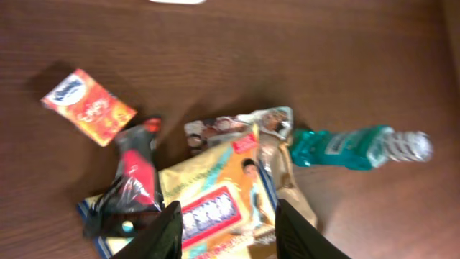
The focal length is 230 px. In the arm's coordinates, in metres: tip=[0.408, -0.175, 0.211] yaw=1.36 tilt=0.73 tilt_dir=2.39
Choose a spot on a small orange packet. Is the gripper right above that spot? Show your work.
Small orange packet: pixel (80, 100)
Where the gripper would land: (160, 182)
Offset right in the image ≈ -0.084 m
Offset up in the image ≈ 0.083 m
Image right, in the arm's axes = (cos(yaw), sin(yaw)) = (cos(1.36), sin(1.36)) = (0.209, 0.978)
Image up, in the arm's axes = (-sin(yaw), cos(yaw)) = (-0.978, 0.209)
Move = offset right · image right + offset up · image up = -0.084 · (0.209, 0.978) + 0.083 · (-0.978, 0.209) = (-0.099, -0.065) m
Target = tip + move = (0.408, -0.175) + (-0.099, -0.065) = (0.309, -0.240) m
Length of the move = √((-0.099)² + (-0.065)²) = 0.118 m
Lined up (within 0.02 m)? 0.118 ≥ 0.02, so no
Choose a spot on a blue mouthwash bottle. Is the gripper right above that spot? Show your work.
Blue mouthwash bottle: pixel (360, 150)
Where the gripper would land: (160, 182)
Offset right in the image ≈ 0.218 m
Offset up in the image ≈ 0.039 m
Image right, in the arm's axes = (cos(yaw), sin(yaw)) = (cos(1.36), sin(1.36)) = (0.209, 0.978)
Image up, in the arm's axes = (-sin(yaw), cos(yaw)) = (-0.978, 0.209)
Move = offset right · image right + offset up · image up = 0.218 · (0.209, 0.978) + 0.039 · (-0.978, 0.209) = (0.007, 0.221) m
Target = tip + move = (0.408, -0.175) + (0.007, 0.221) = (0.415, 0.046) m
Length of the move = √(0.007² + 0.221²) = 0.221 m
Lined up (within 0.02 m)? 0.221 ≥ 0.02, so no
